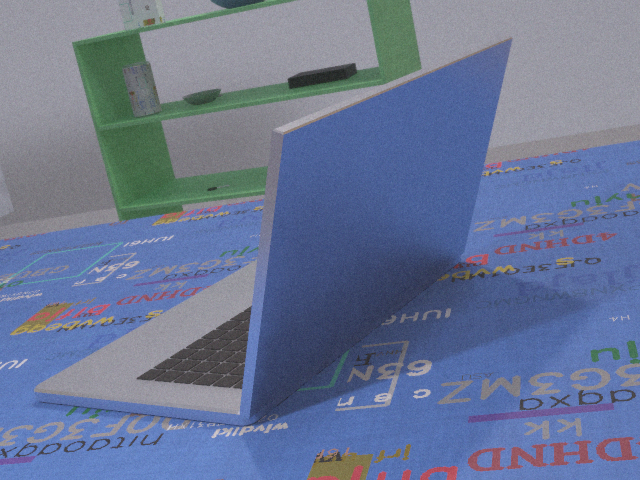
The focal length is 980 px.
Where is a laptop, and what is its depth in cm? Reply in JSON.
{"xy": [322, 252], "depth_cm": 64.2}
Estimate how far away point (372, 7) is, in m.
1.97
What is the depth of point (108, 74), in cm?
234.1
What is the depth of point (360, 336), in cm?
74.9
